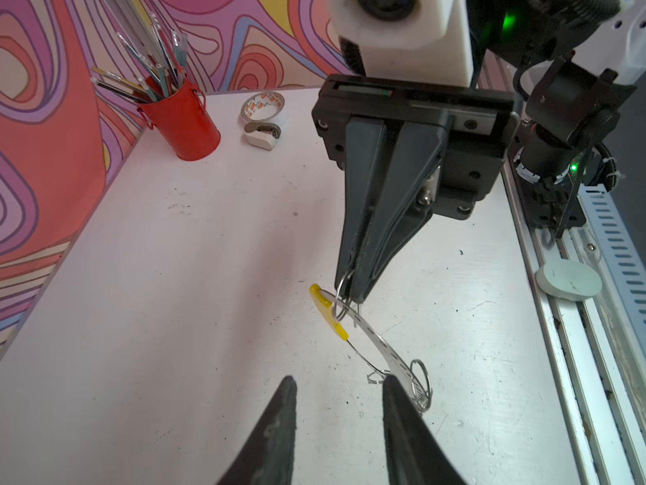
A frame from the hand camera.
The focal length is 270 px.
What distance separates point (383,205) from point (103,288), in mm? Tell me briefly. It's about 483mm.
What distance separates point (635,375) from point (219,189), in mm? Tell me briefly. It's about 596mm.
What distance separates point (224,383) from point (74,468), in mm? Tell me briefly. It's about 176mm.
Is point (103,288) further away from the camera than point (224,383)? yes
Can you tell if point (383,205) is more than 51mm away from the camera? yes
